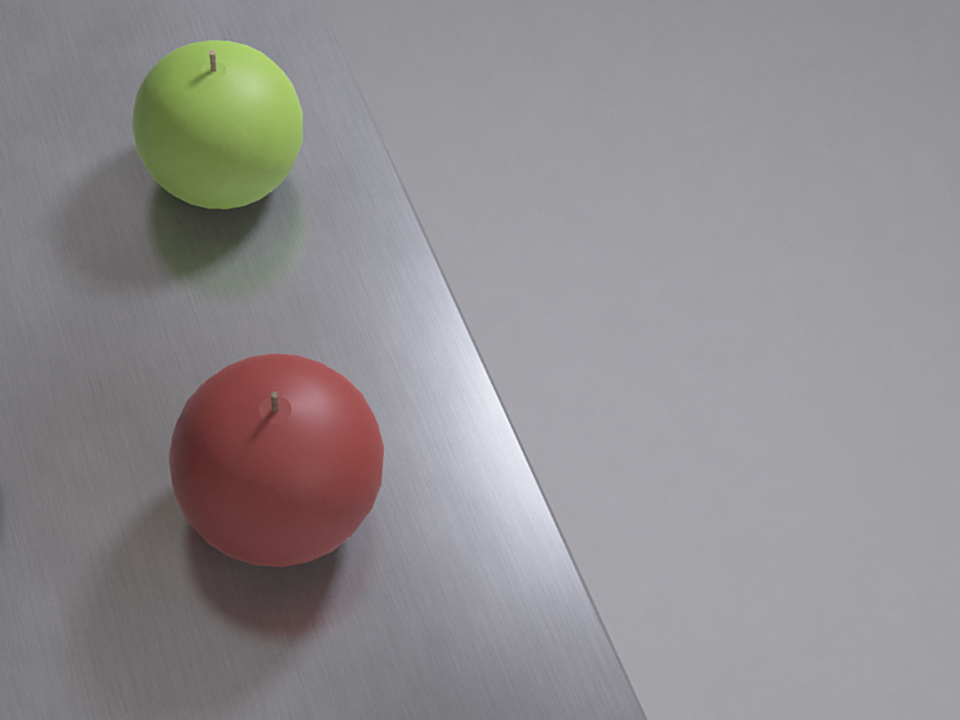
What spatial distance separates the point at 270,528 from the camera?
0.490m

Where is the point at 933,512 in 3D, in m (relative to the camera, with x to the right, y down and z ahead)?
(0.487, 0.164, 1.507)

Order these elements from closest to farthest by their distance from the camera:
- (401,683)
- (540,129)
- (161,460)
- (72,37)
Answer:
(401,683)
(161,460)
(72,37)
(540,129)

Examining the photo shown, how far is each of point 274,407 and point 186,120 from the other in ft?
0.500

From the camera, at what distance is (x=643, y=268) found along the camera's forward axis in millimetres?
1647

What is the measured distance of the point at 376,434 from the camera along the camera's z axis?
1.686 ft

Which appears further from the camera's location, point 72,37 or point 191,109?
point 72,37

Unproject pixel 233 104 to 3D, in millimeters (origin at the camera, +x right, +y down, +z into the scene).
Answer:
(-101, -105, 578)

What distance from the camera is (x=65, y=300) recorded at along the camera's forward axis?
1.949 feet

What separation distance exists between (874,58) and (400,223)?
1405 millimetres

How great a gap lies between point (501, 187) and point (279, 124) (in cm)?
111.3

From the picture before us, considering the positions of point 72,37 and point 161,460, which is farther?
point 72,37

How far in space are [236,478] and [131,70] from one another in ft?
0.880

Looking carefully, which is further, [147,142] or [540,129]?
[540,129]

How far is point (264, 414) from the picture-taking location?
0.490 m

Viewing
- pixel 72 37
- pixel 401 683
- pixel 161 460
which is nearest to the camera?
pixel 401 683

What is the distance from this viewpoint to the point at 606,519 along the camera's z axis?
4.805 ft

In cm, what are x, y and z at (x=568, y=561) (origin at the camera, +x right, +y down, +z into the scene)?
(3.5, 7.9, 55.1)

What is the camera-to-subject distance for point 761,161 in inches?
69.13

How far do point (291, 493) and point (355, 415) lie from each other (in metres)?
0.038

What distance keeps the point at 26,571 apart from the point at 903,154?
1.484 meters

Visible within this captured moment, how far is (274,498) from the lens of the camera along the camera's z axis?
485mm

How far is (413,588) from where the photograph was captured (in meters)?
0.539
